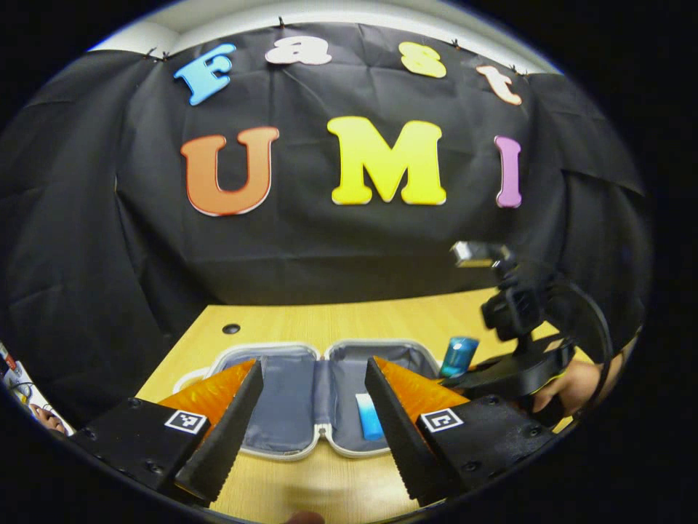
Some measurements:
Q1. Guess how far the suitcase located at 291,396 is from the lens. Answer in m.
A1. 0.284 m

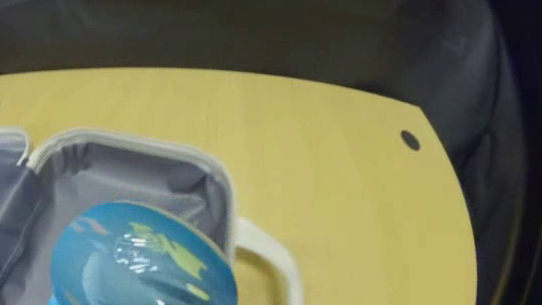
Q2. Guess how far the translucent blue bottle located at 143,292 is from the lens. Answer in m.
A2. 0.066 m

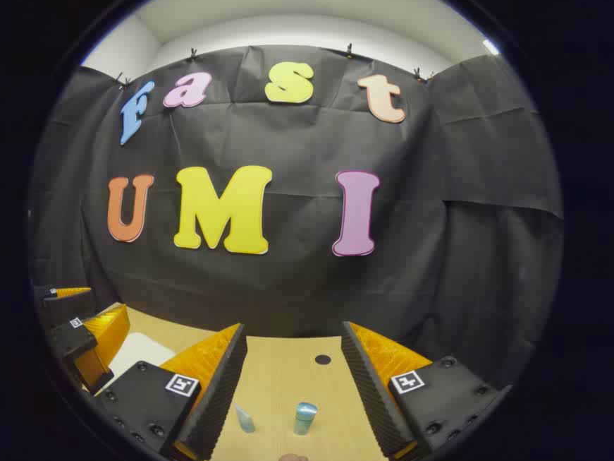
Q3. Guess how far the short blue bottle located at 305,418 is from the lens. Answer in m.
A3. 0.300 m

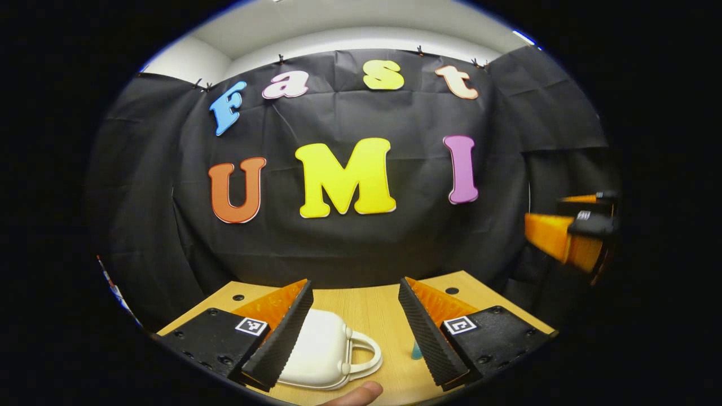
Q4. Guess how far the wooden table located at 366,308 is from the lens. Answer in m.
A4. 0.484 m

